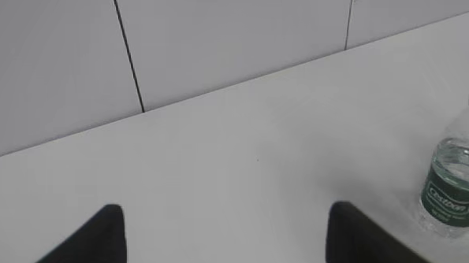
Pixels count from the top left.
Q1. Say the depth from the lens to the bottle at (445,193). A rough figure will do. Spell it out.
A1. thirty-eight centimetres

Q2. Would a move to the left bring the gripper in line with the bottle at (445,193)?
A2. no

